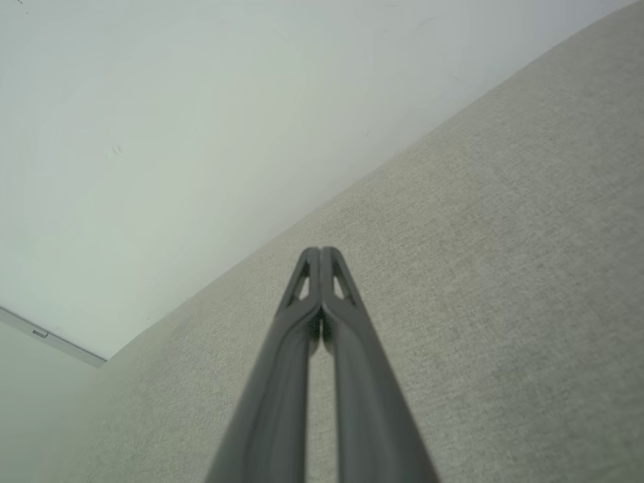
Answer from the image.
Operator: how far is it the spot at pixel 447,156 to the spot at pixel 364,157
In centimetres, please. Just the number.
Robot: 30.0
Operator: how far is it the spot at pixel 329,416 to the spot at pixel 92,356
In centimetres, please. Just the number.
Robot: 109.5
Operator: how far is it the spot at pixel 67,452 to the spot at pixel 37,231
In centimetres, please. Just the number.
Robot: 51.0
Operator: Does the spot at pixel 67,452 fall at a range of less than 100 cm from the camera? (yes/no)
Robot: Yes.
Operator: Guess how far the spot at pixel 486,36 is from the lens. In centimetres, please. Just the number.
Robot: 50.7
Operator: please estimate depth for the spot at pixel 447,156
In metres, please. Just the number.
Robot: 0.331
